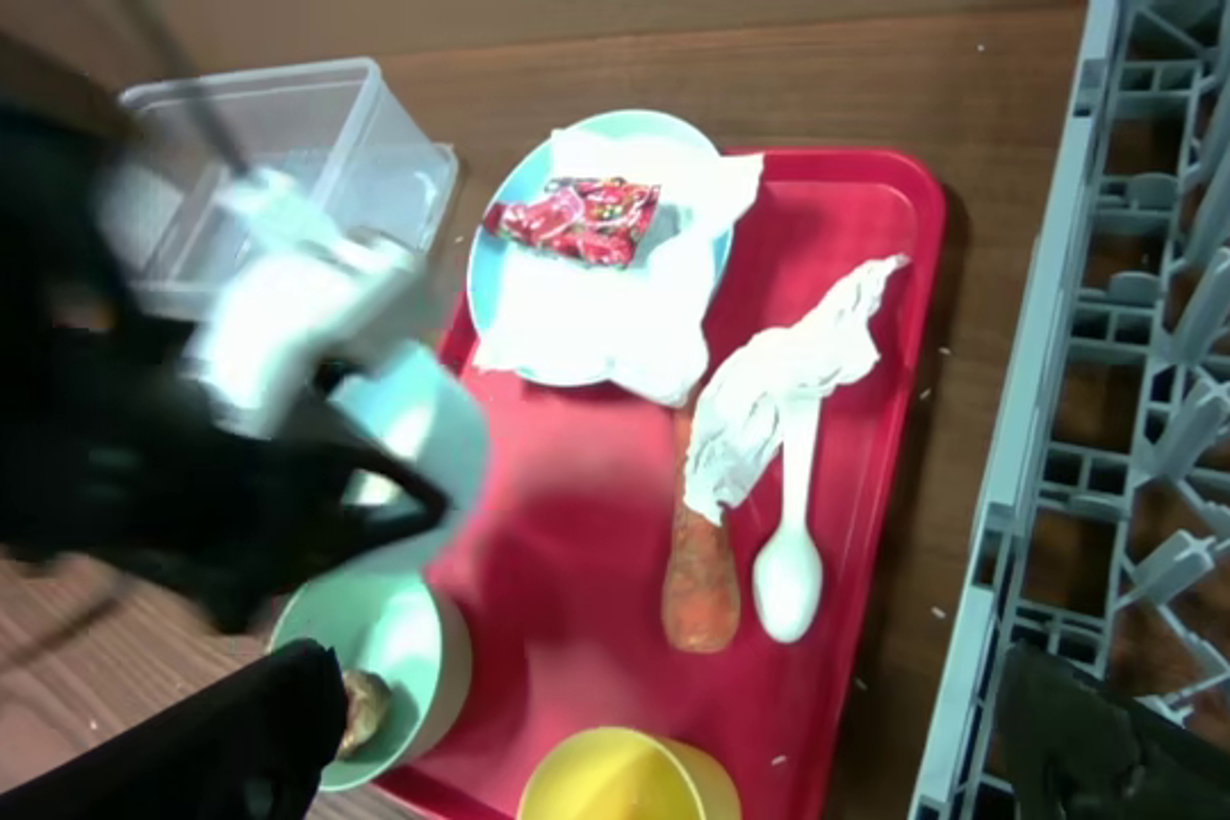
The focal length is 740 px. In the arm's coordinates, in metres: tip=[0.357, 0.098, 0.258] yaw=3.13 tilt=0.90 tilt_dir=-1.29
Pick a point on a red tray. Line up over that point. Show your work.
Red tray: at (552, 566)
Going straight down, the gripper lands at: (875, 720)
Error right in the picture ≈ -0.167 m
Error up in the picture ≈ 0.080 m
Picture right, in the arm's axes = (cos(yaw), sin(yaw)) = (cos(3.13), sin(3.13)) = (-1.000, 0.012)
Picture up, in the arm's axes = (-sin(yaw), cos(yaw)) = (-0.012, -1.000)
Move = error right × picture right + error up × picture up = -0.167 × (-1.000, 0.012) + 0.080 × (-0.012, -1.000) = (0.166, -0.082) m
Target = tip + move = (0.357, 0.098) + (0.166, -0.082) = (0.523, 0.016) m
Distance to move = √(0.166² + (-0.082)²) = 0.185 m
Lined up before moving (within 0.02 m)? 0.185 ≥ 0.02, so no
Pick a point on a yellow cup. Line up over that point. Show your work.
Yellow cup: at (618, 775)
Going straight down, the gripper lands at: (875, 720)
Error right in the picture ≈ -0.102 m
Error up in the picture ≈ -0.022 m
Picture right, in the arm's axes = (cos(yaw), sin(yaw)) = (cos(3.13), sin(3.13)) = (-1.000, 0.012)
Picture up, in the arm's axes = (-sin(yaw), cos(yaw)) = (-0.012, -1.000)
Move = error right × picture right + error up × picture up = -0.102 × (-1.000, 0.012) + (-0.022) × (-0.012, -1.000) = (0.102, 0.021) m
Target = tip + move = (0.357, 0.098) + (0.102, 0.021) = (0.459, 0.119) m
Distance to move = √(0.102² + 0.021²) = 0.104 m
Lined up before moving (within 0.02 m)? 0.104 ≥ 0.02, so no
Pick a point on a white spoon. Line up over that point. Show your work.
White spoon: at (786, 566)
Going straight down, the gripper lands at: (875, 720)
Error right in the picture ≈ -0.034 m
Error up in the picture ≈ 0.069 m
Picture right, in the arm's axes = (cos(yaw), sin(yaw)) = (cos(3.13), sin(3.13)) = (-1.000, 0.012)
Picture up, in the arm's axes = (-sin(yaw), cos(yaw)) = (-0.012, -1.000)
Move = error right × picture right + error up × picture up = -0.034 × (-1.000, 0.012) + 0.069 × (-0.012, -1.000) = (0.033, -0.069) m
Target = tip + move = (0.357, 0.098) + (0.033, -0.069) = (0.390, 0.029) m
Distance to move = √(0.033² + (-0.069)²) = 0.076 m
Lined up before moving (within 0.02 m)? 0.076 ≥ 0.02, so no
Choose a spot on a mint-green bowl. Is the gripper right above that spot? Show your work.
Mint-green bowl: at (376, 616)
Going straight down, the gripper lands at: (875, 720)
Error right in the picture ≈ -0.280 m
Error up in the picture ≈ 0.057 m
Picture right, in the arm's axes = (cos(yaw), sin(yaw)) = (cos(3.13), sin(3.13)) = (-1.000, 0.012)
Picture up, in the arm's axes = (-sin(yaw), cos(yaw)) = (-0.012, -1.000)
Move = error right × picture right + error up × picture up = -0.280 × (-1.000, 0.012) + 0.057 × (-0.012, -1.000) = (0.279, -0.060) m
Target = tip + move = (0.357, 0.098) + (0.279, -0.060) = (0.636, 0.038) m
Distance to move = √(0.279² + (-0.060)²) = 0.285 m
Lined up (within 0.02 m)? 0.285 ≥ 0.02, so no
